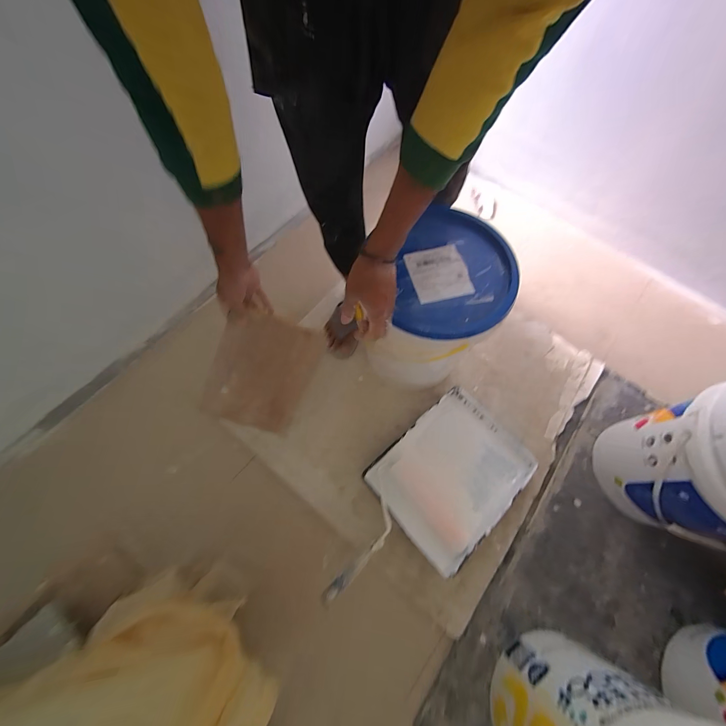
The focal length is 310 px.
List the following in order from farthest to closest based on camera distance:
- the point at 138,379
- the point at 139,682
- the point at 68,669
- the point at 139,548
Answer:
1. the point at 138,379
2. the point at 139,548
3. the point at 68,669
4. the point at 139,682

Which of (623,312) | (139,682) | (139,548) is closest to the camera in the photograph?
(139,682)

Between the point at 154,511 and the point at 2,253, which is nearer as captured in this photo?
the point at 2,253

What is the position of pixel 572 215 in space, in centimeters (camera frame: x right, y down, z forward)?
(75.2, -52.9, 110.3)

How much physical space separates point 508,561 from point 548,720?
0.27 meters

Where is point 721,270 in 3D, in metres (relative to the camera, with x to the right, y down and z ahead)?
(1.242, -0.319, 1.066)

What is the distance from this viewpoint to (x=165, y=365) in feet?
3.05

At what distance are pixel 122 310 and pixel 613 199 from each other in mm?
1567

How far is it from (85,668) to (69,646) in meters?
0.20

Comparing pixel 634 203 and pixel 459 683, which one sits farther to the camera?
pixel 634 203

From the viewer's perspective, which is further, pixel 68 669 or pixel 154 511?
pixel 154 511

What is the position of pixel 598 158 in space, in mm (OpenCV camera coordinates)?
(789, -688, 1034)

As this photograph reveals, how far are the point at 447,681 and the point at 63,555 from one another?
0.92 meters

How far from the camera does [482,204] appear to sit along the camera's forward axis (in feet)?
3.84

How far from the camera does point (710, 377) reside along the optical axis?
0.91m

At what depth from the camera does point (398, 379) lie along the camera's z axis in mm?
864

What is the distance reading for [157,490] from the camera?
82.9 cm

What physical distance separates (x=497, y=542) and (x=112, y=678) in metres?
0.77

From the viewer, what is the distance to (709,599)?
691 millimetres

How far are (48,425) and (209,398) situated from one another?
22.70 inches

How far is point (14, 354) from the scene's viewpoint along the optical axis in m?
0.59

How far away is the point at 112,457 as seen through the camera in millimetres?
830

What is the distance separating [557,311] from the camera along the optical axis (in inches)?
41.10
